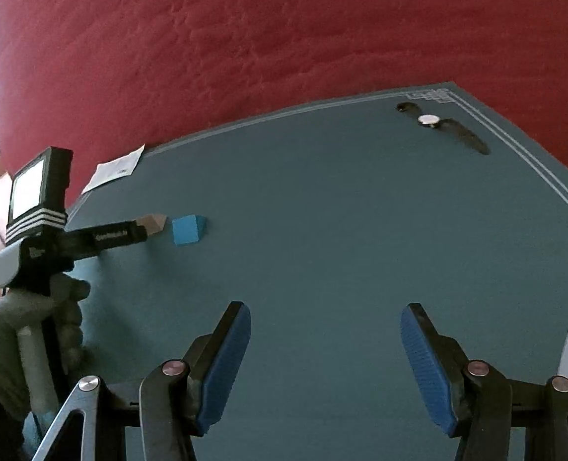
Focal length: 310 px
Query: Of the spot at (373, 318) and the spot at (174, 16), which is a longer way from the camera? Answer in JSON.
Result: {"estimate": "spot at (174, 16)"}
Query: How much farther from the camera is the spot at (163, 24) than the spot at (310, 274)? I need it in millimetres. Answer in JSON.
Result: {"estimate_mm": 208}
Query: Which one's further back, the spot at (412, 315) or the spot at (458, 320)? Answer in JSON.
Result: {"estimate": "spot at (458, 320)"}
